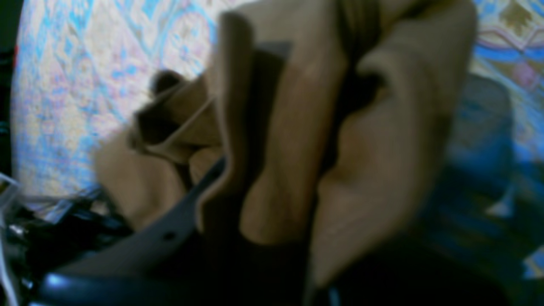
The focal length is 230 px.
### what depth is the spot at pixel <486, 211> at
(in centimeters)
That's 12.8 centimetres.

### Give me the range from the camera to the spot at pixel <489, 181>. (in centimeters)
That's 12.7 centimetres.

### Is the separation between the spot at pixel <500, 200> and the camera under 8 centimetres? (yes/no)
no

### Camera distance of the spot at pixel <500, 58>? (in centimeters)
12.3 centimetres.

### Tell me the distance from the viewpoint to the spot at pixel <538, 226>. (in centimeters)
11.6 centimetres or so.

### Please tell me the depth of the spot at pixel <509, 282> as seen from the camera. (in centimeters)
The camera is 12.3 centimetres from the spot at pixel <509, 282>.

### Please tell me the depth of the spot at pixel <463, 230> as seen from the camera. (in centimeters)
Around 13.3 centimetres.

